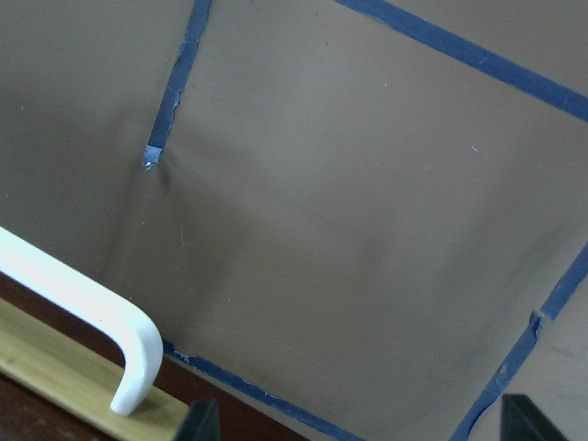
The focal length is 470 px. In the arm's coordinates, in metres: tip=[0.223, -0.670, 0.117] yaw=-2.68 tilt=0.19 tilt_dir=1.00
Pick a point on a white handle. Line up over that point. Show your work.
White handle: pixel (32, 267)
Where the gripper would land: (374, 297)
Offset right in the picture ~ -0.103 m
Offset up in the picture ~ 0.052 m
Picture right, in the arm's axes = (cos(yaw), sin(yaw)) = (cos(-2.68), sin(-2.68)) = (-0.895, -0.445)
Picture up, in the arm's axes = (-sin(yaw), cos(yaw)) = (0.445, -0.895)
Move = offset right * picture right + offset up * picture up = -0.103 * (-0.895, -0.445) + 0.052 * (0.445, -0.895) = (0.115, -0.001) m
New position = tip + move = (0.223, -0.670) + (0.115, -0.001) = (0.338, -0.671) m
Distance to move = sqrt(0.115**2 + (-0.001)**2) = 0.115 m
Lined up before the move (within 0.02 m)? 0.115 >= 0.02, so no
